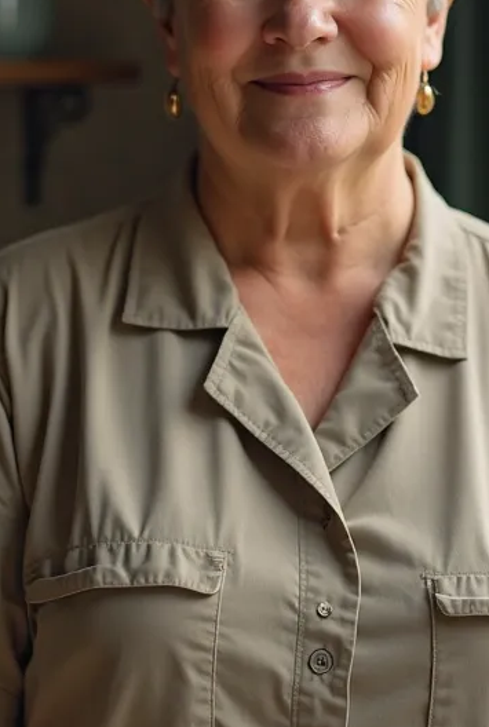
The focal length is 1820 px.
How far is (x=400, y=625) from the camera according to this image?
5.20 ft

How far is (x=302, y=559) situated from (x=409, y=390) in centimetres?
19

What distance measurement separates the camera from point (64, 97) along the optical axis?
8.94ft

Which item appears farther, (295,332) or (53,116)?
(53,116)

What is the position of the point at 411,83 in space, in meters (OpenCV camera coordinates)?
(0.16, -0.26, 1.70)

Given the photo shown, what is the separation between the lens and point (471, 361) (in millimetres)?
1689

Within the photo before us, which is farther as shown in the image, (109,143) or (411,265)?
(109,143)

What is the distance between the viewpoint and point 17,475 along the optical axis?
1659 mm

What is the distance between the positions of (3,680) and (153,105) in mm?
1387

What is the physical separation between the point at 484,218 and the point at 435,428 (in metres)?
0.42

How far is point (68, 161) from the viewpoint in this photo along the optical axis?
2.83 metres

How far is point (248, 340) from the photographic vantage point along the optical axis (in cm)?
168

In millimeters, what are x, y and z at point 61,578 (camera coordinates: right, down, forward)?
(-160, 188, 1598)

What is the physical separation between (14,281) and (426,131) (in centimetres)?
61

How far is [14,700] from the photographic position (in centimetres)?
168

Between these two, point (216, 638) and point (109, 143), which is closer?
point (216, 638)

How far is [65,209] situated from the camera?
9.30 ft

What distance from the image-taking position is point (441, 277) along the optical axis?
5.71 ft

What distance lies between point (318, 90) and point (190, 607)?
477 millimetres

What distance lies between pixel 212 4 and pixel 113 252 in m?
0.27

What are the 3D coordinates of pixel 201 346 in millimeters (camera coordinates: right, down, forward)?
(-39, -16, 1689)
